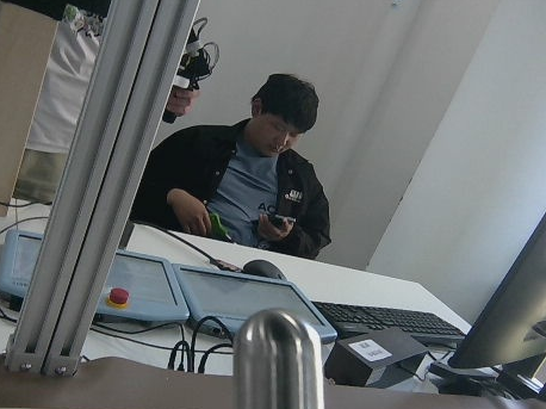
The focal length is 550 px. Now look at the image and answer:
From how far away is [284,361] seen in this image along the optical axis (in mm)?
125

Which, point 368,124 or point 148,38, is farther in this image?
point 368,124

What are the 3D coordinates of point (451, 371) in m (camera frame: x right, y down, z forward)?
(0.349, 0.328, 1.097)

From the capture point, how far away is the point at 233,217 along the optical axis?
172.3cm

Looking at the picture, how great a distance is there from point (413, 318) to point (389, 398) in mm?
600

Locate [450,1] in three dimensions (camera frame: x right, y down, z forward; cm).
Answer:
(69.4, -79.6, 225.9)

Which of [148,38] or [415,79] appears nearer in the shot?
[148,38]

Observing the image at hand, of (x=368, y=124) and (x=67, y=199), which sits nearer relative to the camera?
(x=67, y=199)

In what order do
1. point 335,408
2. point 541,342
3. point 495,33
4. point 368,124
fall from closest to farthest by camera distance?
point 335,408
point 541,342
point 495,33
point 368,124

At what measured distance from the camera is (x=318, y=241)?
1.921m

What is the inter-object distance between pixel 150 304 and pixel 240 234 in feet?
2.721

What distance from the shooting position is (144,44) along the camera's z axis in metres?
0.443

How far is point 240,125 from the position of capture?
1875 mm

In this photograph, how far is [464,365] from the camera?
0.885 meters

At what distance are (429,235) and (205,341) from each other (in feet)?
5.789

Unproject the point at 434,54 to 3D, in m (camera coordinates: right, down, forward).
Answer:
(0.642, -0.598, 2.281)

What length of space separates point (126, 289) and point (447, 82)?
1723mm

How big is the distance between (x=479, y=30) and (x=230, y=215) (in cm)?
121.0

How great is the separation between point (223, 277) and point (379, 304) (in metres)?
0.476

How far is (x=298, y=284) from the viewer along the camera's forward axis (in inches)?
51.57

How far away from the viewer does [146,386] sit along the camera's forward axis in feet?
1.855

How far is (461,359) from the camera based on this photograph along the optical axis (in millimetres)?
868

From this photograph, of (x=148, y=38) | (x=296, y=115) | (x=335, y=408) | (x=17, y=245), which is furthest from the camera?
(x=296, y=115)
